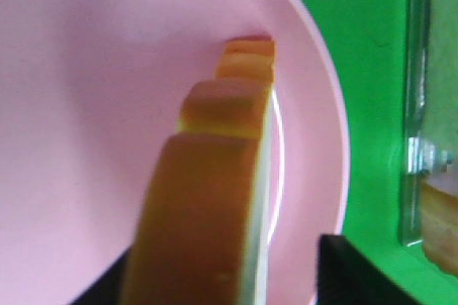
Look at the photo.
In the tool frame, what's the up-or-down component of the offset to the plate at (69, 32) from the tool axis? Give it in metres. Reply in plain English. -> Viewed through the wrist-mounted camera, the plate is displaced vertically from the gripper's boresight by 0.049m up.
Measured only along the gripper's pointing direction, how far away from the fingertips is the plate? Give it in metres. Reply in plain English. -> The forward distance from the fingertips along the gripper's axis to the plate is 0.058m.
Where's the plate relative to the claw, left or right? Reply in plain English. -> The plate lies to the gripper's left.
